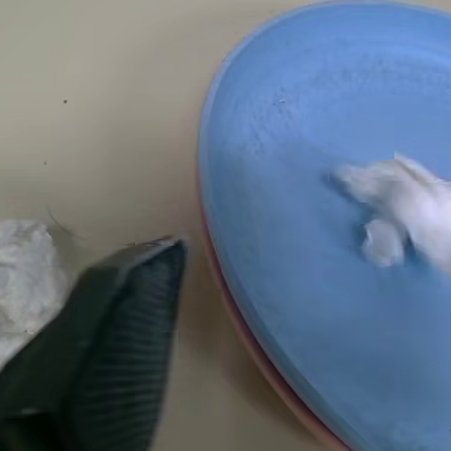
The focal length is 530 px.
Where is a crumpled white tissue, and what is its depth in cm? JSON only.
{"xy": [420, 211], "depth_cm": 16.5}
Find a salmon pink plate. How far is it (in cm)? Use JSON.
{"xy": [300, 413], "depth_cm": 11.0}
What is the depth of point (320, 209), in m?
0.168
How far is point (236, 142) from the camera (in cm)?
16.3
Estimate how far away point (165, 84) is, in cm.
19.5
